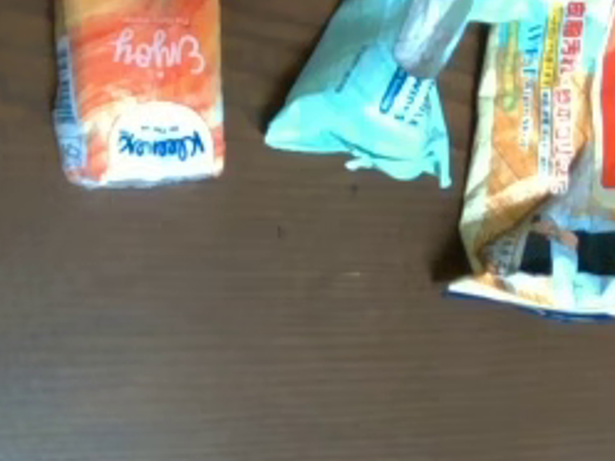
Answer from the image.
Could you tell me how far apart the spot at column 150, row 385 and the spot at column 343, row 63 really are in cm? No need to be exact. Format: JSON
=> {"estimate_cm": 14}
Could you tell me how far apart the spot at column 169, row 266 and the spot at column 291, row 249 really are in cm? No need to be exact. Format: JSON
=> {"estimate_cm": 5}
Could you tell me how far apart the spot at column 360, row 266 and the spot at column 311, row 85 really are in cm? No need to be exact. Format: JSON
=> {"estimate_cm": 8}
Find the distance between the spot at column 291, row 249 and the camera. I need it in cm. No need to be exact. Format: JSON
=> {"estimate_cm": 33}
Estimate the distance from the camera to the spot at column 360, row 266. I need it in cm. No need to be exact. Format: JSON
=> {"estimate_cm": 34}
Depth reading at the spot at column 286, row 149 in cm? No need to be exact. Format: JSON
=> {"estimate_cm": 32}
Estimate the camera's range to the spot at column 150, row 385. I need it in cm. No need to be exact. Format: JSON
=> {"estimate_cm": 30}
